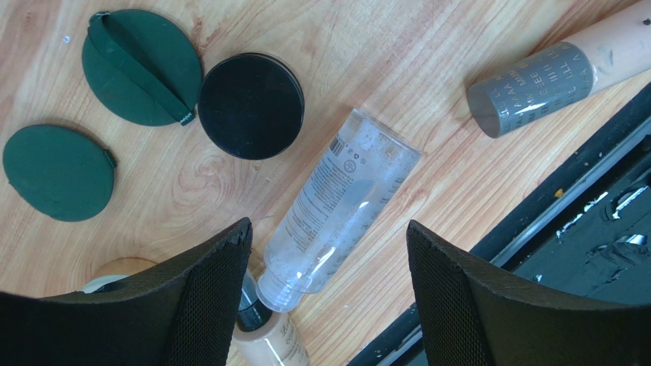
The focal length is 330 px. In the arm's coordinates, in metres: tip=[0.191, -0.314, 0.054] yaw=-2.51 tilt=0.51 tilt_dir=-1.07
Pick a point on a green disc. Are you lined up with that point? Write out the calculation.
Green disc: pixel (59, 166)
Where the gripper would land: (327, 219)
Error right in the image ≈ -0.135 m
Error up in the image ≈ 0.018 m
Image right, in the arm's axes = (cos(yaw), sin(yaw)) = (cos(-2.51), sin(-2.51)) = (-0.807, -0.590)
Image up, in the arm's axes = (-sin(yaw), cos(yaw)) = (0.590, -0.807)
Move = error right · image right + error up · image up = -0.135 · (-0.807, -0.590) + 0.018 · (0.590, -0.807) = (0.120, 0.065) m
Goal = tip + move = (0.191, -0.314) + (0.120, 0.065) = (0.311, -0.249) m
Distance to move = √(0.120² + 0.065²) = 0.136 m
Lined up (within 0.02 m)? 0.136 ≥ 0.02, so no
